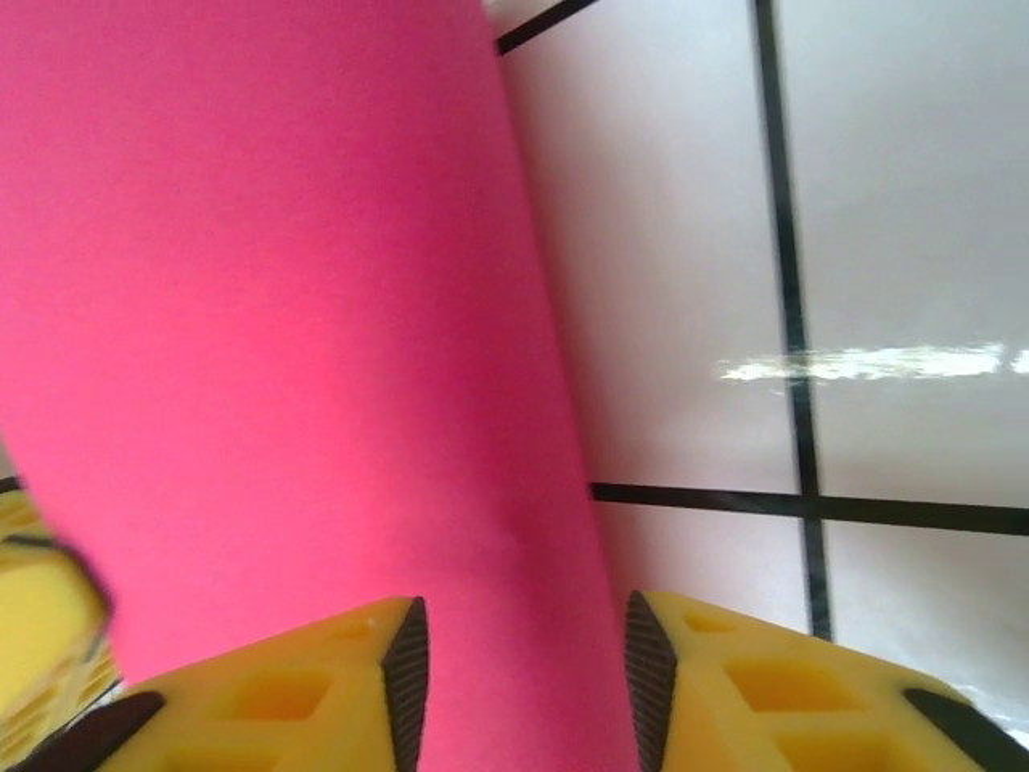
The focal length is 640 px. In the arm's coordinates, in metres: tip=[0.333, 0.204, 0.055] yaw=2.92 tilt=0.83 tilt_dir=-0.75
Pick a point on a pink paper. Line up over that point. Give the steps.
Pink paper: at (283, 401)
Going straight down, the gripper lands at: (681, 550)
Offset right in the image ≈ -0.039 m
Offset up in the image ≈ 0.032 m
Image right, in the arm's axes = (cos(yaw), sin(yaw)) = (cos(2.92), sin(2.92)) = (-0.976, 0.220)
Image up, in the arm's axes = (-sin(yaw), cos(yaw)) = (-0.220, -0.976)
Move = offset right × image right + offset up × image up = -0.039 × (-0.976, 0.220) + 0.032 × (-0.220, -0.976) = (0.031, -0.040) m
New position = tip + move = (0.333, 0.204) + (0.031, -0.040) = (0.364, 0.164) m
Distance to move = √(0.031² + (-0.040)²) = 0.051 m
Lined up before the move (within 0.02 m)? 0.051 ≥ 0.02, so no
